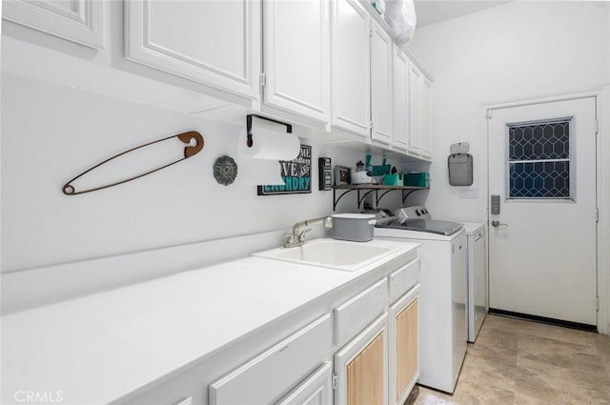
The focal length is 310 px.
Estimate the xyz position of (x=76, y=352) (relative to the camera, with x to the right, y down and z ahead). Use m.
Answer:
(-0.44, 0.29, 0.59)

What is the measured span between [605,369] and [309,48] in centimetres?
286

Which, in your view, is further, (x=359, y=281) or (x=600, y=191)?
(x=600, y=191)

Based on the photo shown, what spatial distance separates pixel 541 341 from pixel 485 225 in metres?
1.10

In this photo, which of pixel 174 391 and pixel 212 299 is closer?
pixel 174 391

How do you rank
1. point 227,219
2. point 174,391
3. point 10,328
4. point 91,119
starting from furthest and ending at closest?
point 227,219, point 91,119, point 10,328, point 174,391

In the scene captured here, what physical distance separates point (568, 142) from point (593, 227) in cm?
79

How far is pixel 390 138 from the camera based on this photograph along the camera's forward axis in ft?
7.27

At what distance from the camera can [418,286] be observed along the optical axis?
1858 mm

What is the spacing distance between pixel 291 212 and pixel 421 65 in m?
2.39

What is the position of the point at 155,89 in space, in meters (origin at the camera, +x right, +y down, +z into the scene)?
(-0.47, -0.35, 0.96)

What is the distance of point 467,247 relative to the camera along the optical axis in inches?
95.7

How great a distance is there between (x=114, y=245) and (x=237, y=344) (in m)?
0.63

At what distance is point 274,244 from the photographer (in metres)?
1.64

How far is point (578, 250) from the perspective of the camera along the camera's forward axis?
2.77 meters

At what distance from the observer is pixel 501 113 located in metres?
3.07

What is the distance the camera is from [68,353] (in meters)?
0.59

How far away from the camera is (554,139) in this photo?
2.86 m

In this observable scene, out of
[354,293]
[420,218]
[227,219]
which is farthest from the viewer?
[420,218]

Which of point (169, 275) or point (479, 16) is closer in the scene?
point (169, 275)

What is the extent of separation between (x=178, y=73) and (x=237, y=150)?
599 mm

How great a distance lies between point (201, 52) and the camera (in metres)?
0.95

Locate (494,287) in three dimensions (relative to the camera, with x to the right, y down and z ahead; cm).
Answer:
(192, 86, 312)
